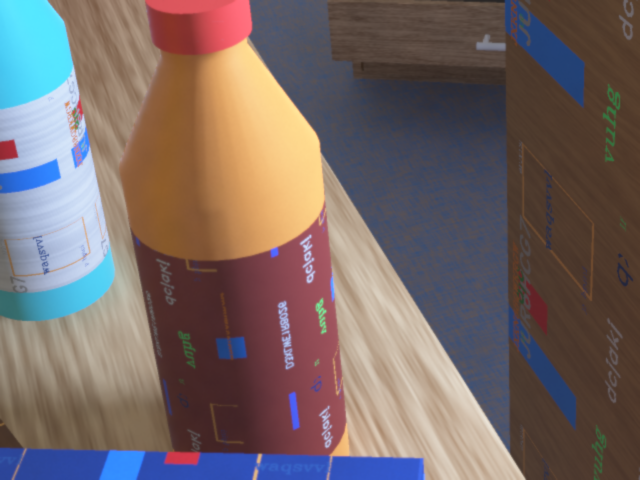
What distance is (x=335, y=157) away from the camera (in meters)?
2.093

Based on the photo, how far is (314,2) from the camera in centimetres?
255.5

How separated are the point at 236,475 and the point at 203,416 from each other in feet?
0.251

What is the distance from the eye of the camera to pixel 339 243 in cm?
61.9

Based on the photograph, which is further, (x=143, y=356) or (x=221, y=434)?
(x=143, y=356)

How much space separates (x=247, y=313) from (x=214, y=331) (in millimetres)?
13

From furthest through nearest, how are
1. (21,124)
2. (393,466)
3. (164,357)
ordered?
1. (21,124)
2. (164,357)
3. (393,466)

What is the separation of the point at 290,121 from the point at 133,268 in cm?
21.0

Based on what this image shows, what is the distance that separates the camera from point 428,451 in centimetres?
50.4

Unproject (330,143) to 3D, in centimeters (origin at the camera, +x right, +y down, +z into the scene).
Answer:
(1.6, -14.7, 212.9)

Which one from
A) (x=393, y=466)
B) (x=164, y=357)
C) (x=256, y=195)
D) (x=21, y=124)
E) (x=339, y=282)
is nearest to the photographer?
(x=393, y=466)

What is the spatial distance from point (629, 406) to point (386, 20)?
1.150 metres

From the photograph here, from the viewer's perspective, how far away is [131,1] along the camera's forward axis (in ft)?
2.802

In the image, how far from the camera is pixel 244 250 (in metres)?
0.422

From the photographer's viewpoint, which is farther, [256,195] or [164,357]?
[164,357]

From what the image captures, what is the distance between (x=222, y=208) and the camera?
41.3 cm

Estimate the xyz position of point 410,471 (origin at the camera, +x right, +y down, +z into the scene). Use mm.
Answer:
(25, 63, 383)

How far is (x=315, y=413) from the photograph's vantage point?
469mm

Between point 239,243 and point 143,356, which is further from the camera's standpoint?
point 143,356

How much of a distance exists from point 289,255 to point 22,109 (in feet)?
0.520

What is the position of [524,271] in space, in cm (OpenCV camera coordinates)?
(16.0, 2.5, 109.1)

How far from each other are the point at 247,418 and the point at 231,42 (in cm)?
12.8

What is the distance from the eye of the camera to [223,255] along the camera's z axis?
1.384ft
